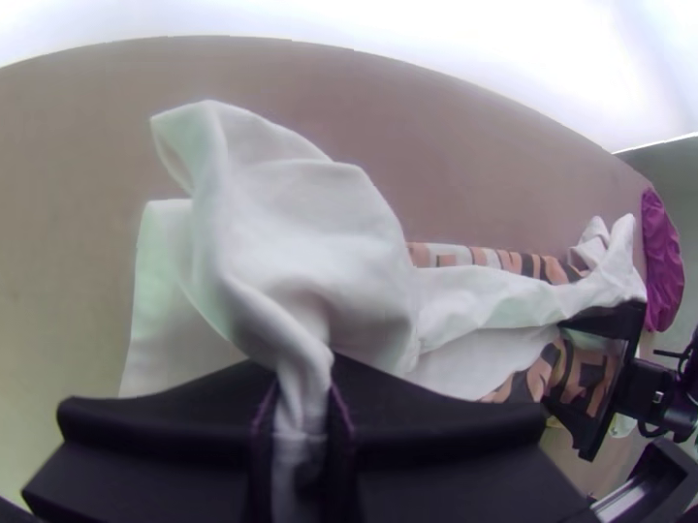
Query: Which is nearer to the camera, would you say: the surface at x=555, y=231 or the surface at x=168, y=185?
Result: Comparing the surface at x=555, y=231 and the surface at x=168, y=185, the smaller distance from the camera belongs to the surface at x=168, y=185.
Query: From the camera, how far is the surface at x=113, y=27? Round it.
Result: The distance from the camera to the surface at x=113, y=27 is 19 cm.
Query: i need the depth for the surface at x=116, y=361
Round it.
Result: Seen from the camera, the surface at x=116, y=361 lies at a depth of 17 cm.
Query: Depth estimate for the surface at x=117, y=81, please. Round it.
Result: Measured from the camera, the surface at x=117, y=81 is 17 cm away.
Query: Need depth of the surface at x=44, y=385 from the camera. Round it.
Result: From where the picture was taken, the surface at x=44, y=385 is about 15 cm away.
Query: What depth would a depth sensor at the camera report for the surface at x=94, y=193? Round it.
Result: Seen from the camera, the surface at x=94, y=193 lies at a depth of 16 cm.
